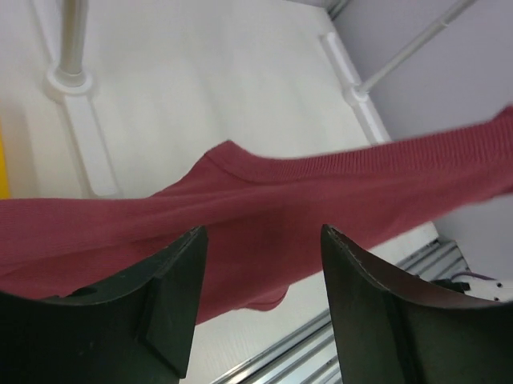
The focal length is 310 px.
### Suppose the gripper extends 0.6 inches forward. Do the fingertips end up short of the point level with the ribbed cloth located at <262, 208>?
Yes

### From the camera's point of view, does the yellow bin located at <4, 186> need to move closer or farther to get to the ribbed cloth located at <262, 208>?
Closer

### The gripper stays where it is. In which sideways direction in the picture should the yellow bin located at <4, 186> be moved to line up with it?
Right

### Which way must the ribbed cloth located at <262, 208> move to reach the yellow bin located at <4, 186>, left or right?
Left

